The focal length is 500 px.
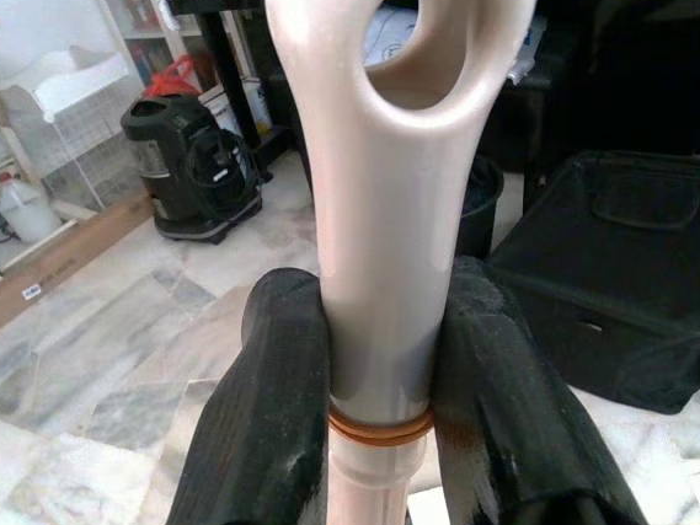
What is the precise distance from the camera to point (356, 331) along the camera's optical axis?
0.261 ft

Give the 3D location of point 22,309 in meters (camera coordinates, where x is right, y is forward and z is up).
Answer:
(-0.962, 1.448, -0.138)

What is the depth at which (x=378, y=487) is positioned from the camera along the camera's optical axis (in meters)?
0.109

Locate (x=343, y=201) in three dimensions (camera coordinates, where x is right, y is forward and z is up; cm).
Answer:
(-0.1, 6.7, 0.8)

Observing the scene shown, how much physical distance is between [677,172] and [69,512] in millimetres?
1384

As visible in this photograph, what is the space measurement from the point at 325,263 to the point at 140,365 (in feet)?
4.115

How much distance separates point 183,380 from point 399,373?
1.156 metres

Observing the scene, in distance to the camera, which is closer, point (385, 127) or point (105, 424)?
point (385, 127)

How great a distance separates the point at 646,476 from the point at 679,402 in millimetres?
152

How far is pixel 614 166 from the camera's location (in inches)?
43.12

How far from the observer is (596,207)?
990mm

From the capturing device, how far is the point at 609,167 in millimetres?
1096

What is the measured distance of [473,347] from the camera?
74 millimetres

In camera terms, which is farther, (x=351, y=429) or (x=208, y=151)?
(x=208, y=151)

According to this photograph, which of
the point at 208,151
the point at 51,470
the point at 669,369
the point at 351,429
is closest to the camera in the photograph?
the point at 351,429

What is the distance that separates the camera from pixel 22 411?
116.0cm

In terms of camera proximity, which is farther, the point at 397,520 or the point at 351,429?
the point at 397,520

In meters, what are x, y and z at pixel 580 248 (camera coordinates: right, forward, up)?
(0.416, 0.909, 0.024)

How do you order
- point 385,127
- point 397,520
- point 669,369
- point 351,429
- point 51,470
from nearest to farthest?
point 385,127 < point 351,429 < point 397,520 < point 669,369 < point 51,470

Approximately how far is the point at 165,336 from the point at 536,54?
42.15 inches

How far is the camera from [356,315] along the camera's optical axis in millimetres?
78

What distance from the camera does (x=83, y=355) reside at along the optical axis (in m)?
1.263

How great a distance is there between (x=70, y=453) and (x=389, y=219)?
1.220 m
